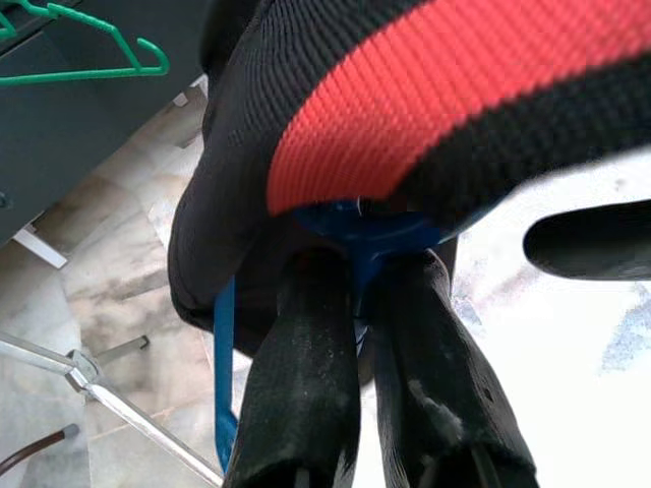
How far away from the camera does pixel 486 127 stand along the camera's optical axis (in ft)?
0.182

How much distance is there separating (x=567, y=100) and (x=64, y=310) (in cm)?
132.2

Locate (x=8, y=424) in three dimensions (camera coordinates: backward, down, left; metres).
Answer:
(-0.967, 0.420, 0.752)

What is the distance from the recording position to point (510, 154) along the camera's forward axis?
0.183 feet

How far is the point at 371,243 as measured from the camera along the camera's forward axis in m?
0.082

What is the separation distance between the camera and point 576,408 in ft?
2.396

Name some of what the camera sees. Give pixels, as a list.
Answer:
- blue hanger (358, 229)

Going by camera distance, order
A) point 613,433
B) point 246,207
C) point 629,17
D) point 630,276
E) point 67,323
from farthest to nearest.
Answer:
point 67,323, point 613,433, point 630,276, point 246,207, point 629,17

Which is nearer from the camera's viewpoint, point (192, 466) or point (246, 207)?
point (246, 207)

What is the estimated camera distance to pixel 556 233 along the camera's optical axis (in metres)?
0.125

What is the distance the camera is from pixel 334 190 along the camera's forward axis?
64 mm

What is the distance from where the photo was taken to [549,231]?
12.7 centimetres

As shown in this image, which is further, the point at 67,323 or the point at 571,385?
the point at 67,323

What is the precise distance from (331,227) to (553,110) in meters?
0.044

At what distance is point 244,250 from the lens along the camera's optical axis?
0.287ft

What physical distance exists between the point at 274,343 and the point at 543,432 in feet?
2.708

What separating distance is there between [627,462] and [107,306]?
1.173 metres

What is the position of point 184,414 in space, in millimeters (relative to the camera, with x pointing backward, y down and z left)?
(-881, 362, 309)
